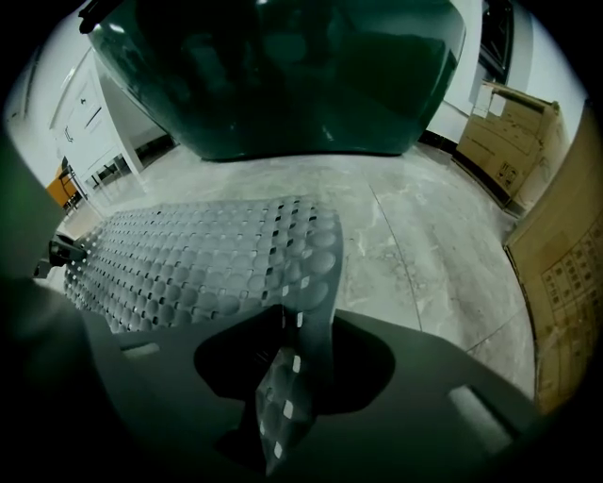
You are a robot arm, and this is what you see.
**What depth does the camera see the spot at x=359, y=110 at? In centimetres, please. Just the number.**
24.2

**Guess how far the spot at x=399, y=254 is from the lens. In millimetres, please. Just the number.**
164

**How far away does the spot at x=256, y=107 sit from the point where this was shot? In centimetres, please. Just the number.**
22.5

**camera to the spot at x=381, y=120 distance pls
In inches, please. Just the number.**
10.2

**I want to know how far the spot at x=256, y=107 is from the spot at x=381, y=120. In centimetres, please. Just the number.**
28.8

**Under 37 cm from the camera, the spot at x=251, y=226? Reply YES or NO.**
YES

